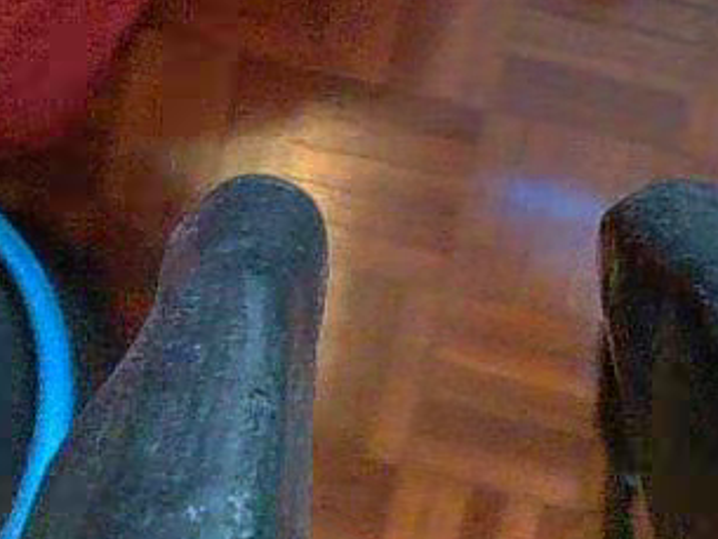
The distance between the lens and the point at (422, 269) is 66.1 cm.
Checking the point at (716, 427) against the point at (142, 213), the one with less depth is the point at (716, 427).
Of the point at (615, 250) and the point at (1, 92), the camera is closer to the point at (615, 250).
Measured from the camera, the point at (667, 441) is 8.4 cm away.
